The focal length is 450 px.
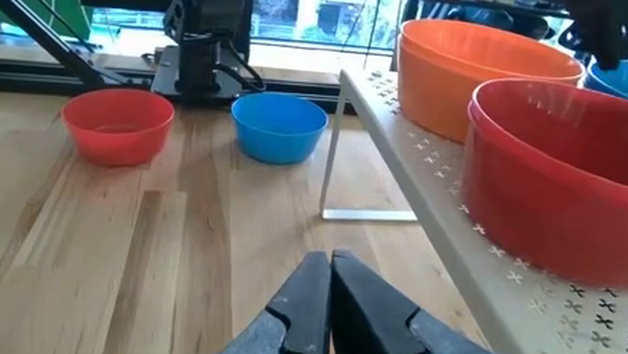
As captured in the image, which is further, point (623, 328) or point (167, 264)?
point (167, 264)

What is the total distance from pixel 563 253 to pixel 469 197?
50mm

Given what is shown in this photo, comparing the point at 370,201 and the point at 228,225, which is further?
the point at 370,201

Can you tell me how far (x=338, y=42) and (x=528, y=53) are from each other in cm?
321.5

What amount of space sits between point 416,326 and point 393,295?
0.012 metres

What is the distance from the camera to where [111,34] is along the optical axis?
2969 mm

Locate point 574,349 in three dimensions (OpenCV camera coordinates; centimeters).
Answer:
(9.1, 6.0, 16.0)

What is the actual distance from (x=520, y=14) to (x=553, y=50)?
2.437 metres

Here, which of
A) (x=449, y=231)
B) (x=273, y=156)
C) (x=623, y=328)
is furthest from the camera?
(x=273, y=156)

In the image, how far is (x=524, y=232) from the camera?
19.4 centimetres

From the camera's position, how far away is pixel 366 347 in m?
0.072

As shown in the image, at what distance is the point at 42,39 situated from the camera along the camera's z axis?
1.857ft

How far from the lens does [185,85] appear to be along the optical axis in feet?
2.093

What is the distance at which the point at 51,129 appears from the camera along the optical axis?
0.530 m

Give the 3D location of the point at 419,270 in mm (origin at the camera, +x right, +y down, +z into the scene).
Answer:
(97, 86, 420)

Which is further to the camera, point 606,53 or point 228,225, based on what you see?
point 228,225

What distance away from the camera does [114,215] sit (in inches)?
16.39

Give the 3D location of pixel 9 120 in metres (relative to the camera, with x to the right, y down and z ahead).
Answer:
(-0.376, -0.070, 0.533)

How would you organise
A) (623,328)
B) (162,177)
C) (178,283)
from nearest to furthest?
(623,328), (178,283), (162,177)

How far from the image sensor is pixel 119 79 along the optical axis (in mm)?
624

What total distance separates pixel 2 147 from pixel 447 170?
0.478 metres

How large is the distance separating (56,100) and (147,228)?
0.310 meters

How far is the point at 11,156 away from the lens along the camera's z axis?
1.540ft
